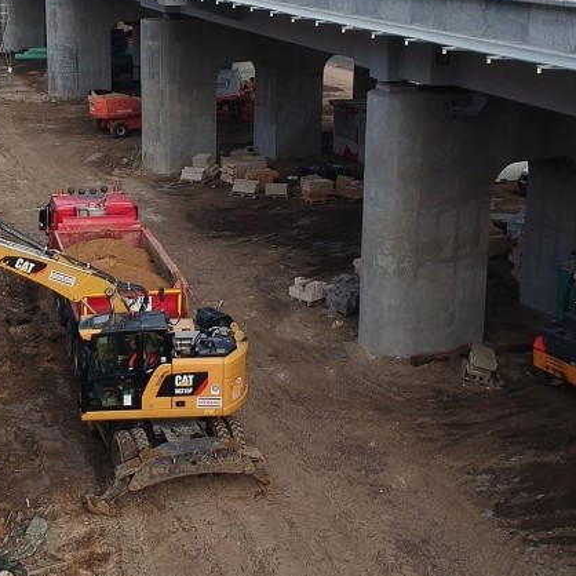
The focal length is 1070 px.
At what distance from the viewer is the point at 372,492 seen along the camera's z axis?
14707 millimetres

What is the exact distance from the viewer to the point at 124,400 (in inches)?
569

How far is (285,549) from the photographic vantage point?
43.5 ft

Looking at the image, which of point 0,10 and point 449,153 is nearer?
point 449,153

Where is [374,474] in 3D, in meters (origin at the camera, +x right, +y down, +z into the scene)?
(1.22, 2.61, 15.21)

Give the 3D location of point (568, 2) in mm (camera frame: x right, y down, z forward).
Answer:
(3457, -3526, 12764)

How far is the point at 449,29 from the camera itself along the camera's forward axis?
15.6 m

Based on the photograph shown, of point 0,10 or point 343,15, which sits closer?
point 343,15

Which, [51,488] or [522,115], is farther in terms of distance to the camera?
[522,115]

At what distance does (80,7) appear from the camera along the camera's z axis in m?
45.5

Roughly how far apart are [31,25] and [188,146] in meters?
29.2

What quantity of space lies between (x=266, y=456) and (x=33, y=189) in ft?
60.1

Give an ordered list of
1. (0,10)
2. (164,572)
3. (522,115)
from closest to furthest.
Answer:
(164,572)
(522,115)
(0,10)

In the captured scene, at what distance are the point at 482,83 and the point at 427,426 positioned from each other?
17.9ft

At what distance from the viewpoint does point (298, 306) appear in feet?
71.0

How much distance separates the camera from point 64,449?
15663 millimetres

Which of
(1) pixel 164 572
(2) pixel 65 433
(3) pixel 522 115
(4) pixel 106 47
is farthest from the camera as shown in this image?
(4) pixel 106 47

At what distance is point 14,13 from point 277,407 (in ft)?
153

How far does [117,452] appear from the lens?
1467 cm

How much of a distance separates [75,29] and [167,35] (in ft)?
46.4

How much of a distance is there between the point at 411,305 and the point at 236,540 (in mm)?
6702

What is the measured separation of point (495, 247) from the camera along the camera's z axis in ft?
83.1

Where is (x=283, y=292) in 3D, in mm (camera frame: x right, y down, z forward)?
(-91, 89, 22497)
